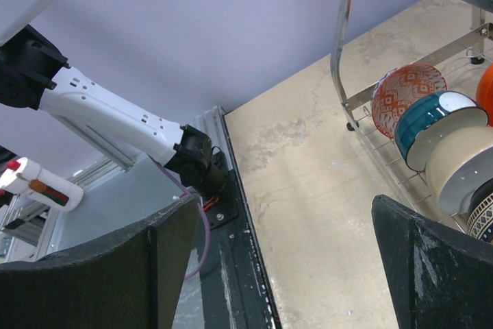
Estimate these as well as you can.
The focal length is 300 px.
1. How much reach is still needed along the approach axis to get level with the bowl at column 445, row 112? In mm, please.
181 millimetres
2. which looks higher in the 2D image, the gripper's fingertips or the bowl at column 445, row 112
the bowl at column 445, row 112
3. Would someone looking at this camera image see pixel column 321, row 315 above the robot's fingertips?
no
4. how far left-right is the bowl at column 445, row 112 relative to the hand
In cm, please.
18.2 centimetres right
